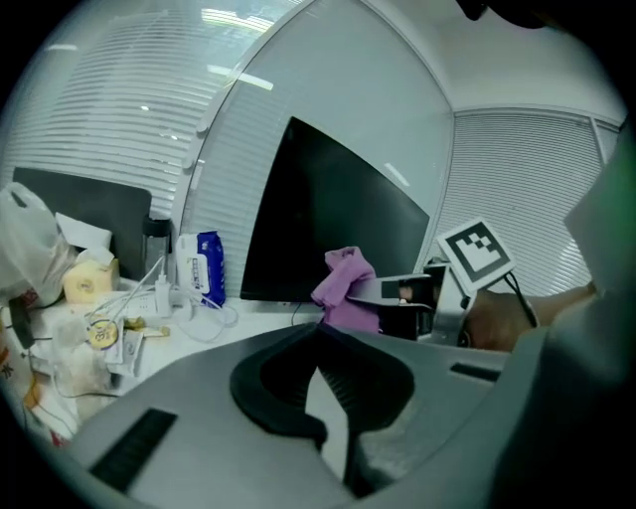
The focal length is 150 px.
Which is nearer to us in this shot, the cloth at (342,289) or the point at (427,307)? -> the point at (427,307)
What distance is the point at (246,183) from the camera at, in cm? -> roughly 37 cm
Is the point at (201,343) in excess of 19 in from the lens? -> no
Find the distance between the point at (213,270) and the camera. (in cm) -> roughly 31 cm
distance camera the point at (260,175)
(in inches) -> roughly 15 in
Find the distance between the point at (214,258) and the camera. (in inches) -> roughly 12 in
